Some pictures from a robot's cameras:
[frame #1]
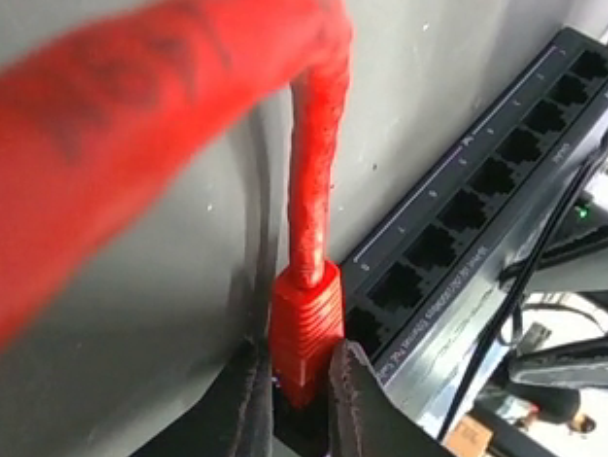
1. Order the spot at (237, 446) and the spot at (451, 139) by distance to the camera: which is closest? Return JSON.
{"estimate": "spot at (237, 446)"}
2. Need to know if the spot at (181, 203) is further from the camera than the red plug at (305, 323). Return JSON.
{"estimate": false}
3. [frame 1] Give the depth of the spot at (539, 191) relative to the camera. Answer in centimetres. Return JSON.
{"estimate_cm": 19.0}
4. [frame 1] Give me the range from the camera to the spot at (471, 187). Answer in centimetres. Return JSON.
{"estimate_cm": 18.4}
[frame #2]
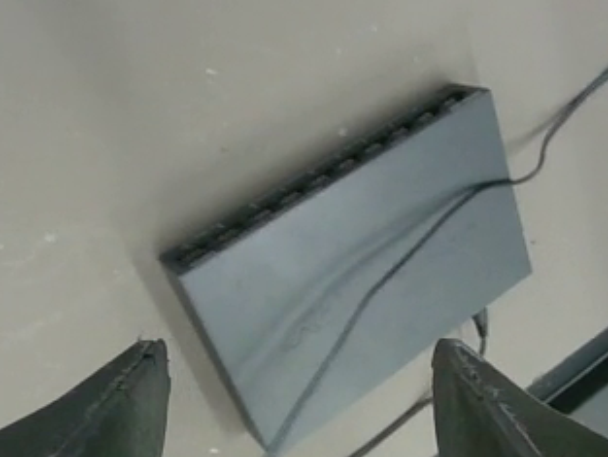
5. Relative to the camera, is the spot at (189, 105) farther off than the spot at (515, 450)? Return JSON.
{"estimate": true}
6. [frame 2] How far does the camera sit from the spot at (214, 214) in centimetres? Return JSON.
{"estimate_cm": 31.0}
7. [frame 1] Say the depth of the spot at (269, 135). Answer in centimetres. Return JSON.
{"estimate_cm": 10.6}
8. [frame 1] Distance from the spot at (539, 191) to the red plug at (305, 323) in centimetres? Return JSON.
{"estimate_cm": 8.6}
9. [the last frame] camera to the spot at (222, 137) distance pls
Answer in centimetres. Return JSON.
{"estimate_cm": 30.4}
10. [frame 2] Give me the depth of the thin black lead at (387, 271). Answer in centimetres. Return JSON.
{"estimate_cm": 33.2}
